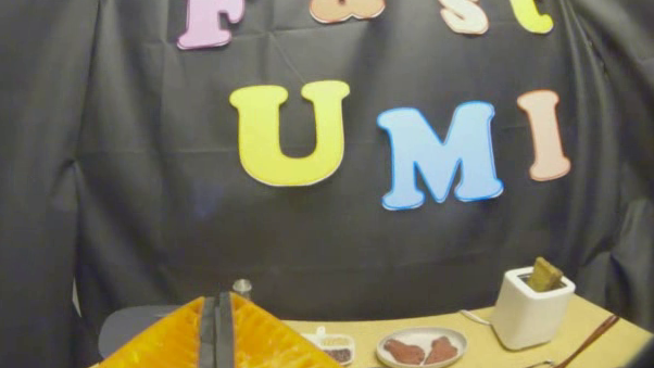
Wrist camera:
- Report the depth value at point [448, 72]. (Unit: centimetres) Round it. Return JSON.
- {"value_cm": 99}
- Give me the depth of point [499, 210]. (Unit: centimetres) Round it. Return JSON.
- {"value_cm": 97}
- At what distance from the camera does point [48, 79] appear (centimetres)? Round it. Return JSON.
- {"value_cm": 79}
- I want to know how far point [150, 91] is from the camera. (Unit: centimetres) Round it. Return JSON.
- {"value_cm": 97}
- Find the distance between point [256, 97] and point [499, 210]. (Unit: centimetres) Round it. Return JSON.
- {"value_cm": 84}
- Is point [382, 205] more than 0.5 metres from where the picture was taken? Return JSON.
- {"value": true}
